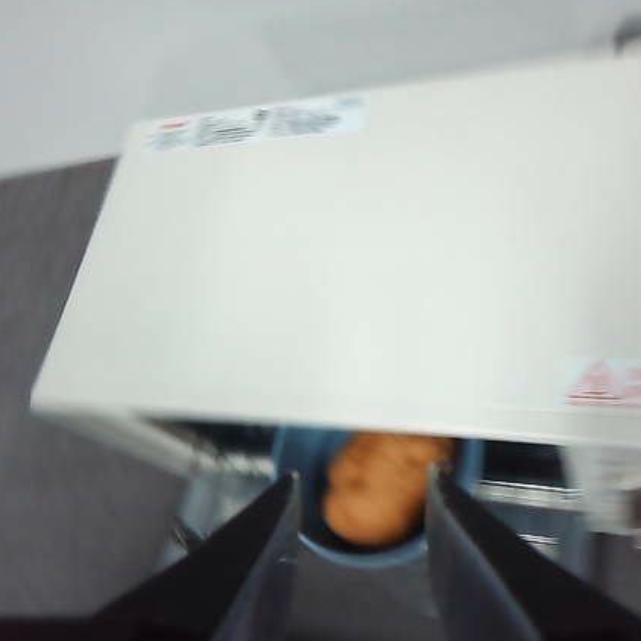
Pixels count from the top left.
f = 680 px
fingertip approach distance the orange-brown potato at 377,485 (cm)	19
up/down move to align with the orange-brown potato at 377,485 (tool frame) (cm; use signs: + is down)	12
